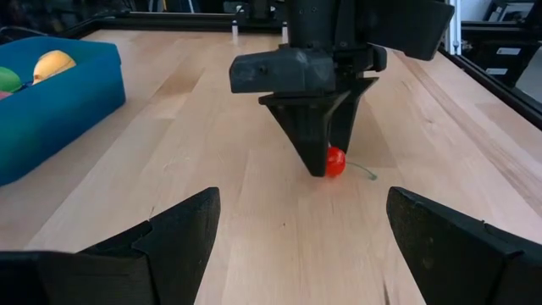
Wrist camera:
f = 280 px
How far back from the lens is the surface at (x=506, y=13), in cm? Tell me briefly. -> The z-distance from the camera to the surface at (x=506, y=13) is 258.0 centimetres.
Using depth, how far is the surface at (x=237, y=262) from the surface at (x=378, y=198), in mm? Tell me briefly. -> Measured point to point, the surface at (x=237, y=262) and the surface at (x=378, y=198) are 123 millimetres apart.
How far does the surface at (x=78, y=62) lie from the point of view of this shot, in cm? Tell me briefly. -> Relative to the camera, the surface at (x=78, y=62) sits at a depth of 33.4 centimetres.
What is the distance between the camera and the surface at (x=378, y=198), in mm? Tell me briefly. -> The surface at (x=378, y=198) appears at a camera distance of 224 millimetres.
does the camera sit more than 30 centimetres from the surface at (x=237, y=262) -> No.
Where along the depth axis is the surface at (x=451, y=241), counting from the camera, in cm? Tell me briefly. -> Looking through the camera, the surface at (x=451, y=241) is about 6.8 centimetres away.
